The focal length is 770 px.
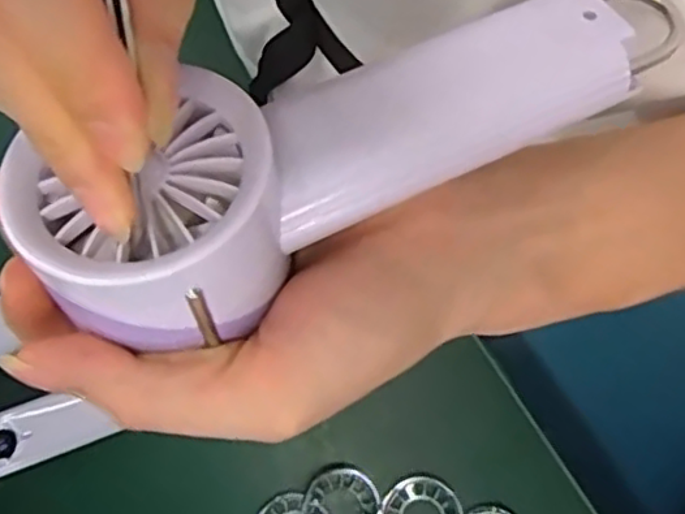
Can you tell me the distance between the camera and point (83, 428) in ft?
1.864

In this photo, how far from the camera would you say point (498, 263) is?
0.727ft

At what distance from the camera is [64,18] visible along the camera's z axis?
12.8 cm

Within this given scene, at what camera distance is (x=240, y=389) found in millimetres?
187

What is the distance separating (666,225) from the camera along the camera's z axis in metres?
0.250

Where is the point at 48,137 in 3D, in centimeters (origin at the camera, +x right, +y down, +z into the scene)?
(-5.8, -2.4, 15.0)

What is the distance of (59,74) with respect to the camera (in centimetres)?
13.5

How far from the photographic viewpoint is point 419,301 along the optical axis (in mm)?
207

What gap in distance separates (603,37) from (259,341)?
0.128 m

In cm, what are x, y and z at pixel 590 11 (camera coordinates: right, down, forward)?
(7.2, -7.2, 21.7)

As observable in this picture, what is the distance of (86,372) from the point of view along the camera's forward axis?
0.602 feet

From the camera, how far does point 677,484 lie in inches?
53.26

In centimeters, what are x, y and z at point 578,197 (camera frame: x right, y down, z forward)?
(7.3, -2.0, 23.8)
